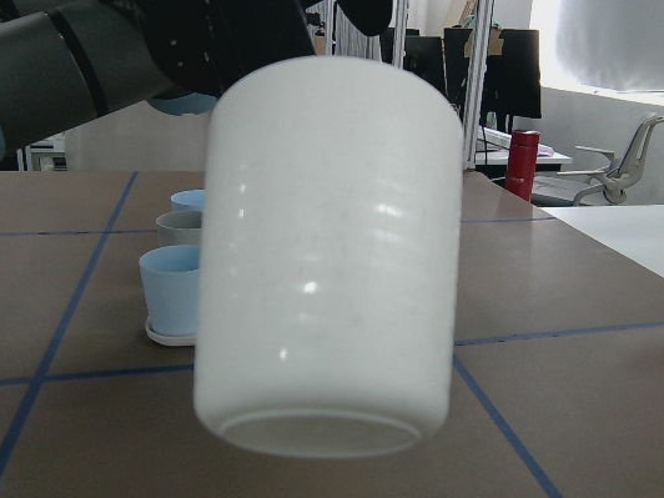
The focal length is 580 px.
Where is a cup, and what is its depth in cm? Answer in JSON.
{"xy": [323, 345], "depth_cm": 14.2}
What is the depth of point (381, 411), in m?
0.142
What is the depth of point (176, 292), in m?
0.570
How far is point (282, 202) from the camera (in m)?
0.158
